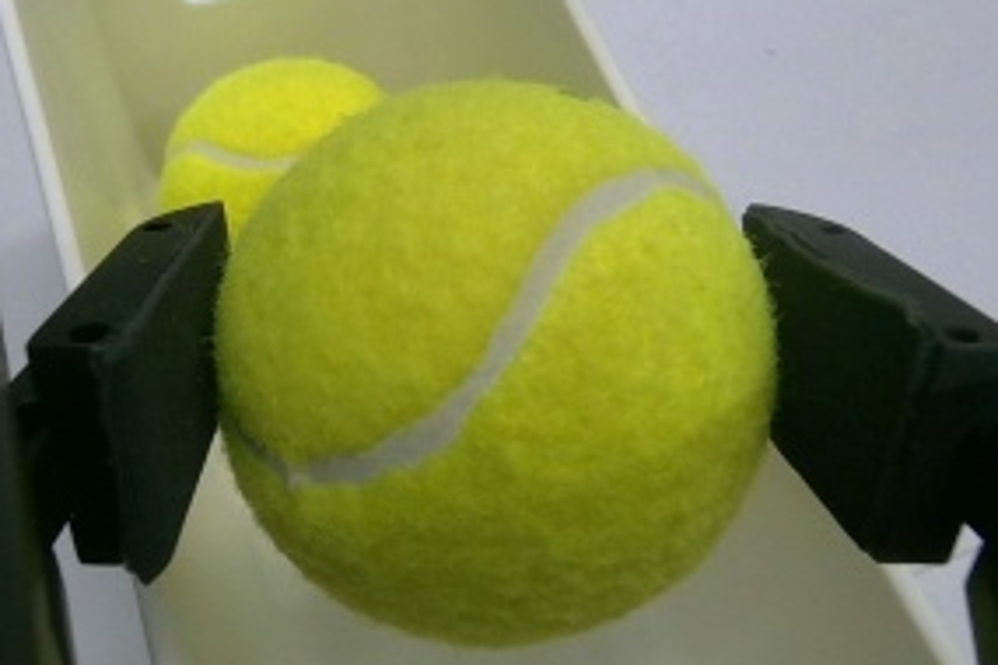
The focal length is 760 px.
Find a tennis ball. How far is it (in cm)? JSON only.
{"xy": [499, 327], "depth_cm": 7.5}
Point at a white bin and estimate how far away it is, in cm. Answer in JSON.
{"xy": [463, 1], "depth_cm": 17.3}
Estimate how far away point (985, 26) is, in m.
0.26
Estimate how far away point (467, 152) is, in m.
0.08
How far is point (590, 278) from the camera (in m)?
0.07
